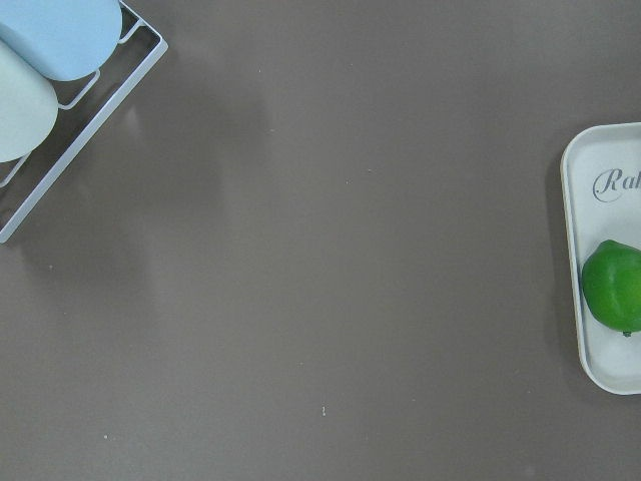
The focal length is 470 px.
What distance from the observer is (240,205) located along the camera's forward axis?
1.318 feet

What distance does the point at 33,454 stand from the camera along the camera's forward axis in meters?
0.400

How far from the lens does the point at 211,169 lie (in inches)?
15.88

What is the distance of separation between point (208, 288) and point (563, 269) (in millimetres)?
302

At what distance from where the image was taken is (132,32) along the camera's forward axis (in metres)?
0.400

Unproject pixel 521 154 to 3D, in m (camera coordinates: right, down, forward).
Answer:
(0.171, -0.075, 0.397)

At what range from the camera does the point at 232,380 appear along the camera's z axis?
39.8cm

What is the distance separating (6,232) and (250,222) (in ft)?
0.693

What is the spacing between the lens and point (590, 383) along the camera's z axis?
0.391 m

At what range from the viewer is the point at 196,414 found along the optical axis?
39.8cm

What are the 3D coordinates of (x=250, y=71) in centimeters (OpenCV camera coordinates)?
(-6.1, -14.9, 40.5)

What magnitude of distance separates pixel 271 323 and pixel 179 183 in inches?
5.68

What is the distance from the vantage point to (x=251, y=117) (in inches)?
15.89

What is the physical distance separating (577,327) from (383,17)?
30.9 centimetres

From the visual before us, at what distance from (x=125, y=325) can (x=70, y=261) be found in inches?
2.91

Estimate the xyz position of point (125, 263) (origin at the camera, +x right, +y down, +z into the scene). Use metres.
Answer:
(-0.169, 0.017, 0.403)

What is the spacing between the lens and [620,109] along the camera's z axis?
39.6 centimetres

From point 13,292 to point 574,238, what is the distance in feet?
1.589
